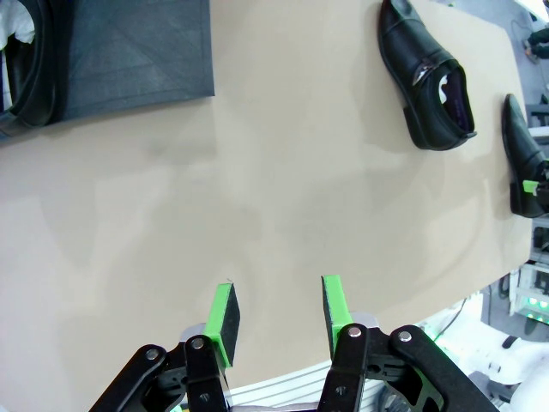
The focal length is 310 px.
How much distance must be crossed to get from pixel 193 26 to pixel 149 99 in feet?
0.286

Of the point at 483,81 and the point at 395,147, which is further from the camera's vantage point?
the point at 483,81

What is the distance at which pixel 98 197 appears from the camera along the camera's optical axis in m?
0.329

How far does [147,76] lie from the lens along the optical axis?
0.896 ft

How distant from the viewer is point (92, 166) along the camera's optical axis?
323 millimetres

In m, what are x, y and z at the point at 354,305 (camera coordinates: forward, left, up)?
(0.450, -0.119, -0.143)

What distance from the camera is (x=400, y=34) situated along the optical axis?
0.391 meters

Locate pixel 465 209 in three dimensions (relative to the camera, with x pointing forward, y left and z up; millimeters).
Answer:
(509, -352, 4)

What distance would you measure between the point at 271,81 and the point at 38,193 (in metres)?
0.330

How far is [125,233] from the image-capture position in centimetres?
34.3

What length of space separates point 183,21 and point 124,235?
250 mm

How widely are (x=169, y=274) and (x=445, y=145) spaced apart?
421 mm

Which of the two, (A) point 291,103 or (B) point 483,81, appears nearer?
(A) point 291,103

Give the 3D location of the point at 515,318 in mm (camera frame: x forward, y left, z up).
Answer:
(2045, -2095, -944)

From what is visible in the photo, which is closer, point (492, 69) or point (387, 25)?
point (387, 25)

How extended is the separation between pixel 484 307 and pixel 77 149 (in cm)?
245.3

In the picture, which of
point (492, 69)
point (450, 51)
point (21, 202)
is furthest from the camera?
point (492, 69)

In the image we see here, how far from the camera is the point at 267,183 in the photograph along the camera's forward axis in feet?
1.281

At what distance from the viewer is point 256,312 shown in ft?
1.320

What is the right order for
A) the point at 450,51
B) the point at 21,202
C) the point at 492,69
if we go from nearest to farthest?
1. the point at 21,202
2. the point at 450,51
3. the point at 492,69

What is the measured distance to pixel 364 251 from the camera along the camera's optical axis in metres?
0.445

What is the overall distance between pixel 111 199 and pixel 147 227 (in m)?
0.055

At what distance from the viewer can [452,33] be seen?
47.2 cm
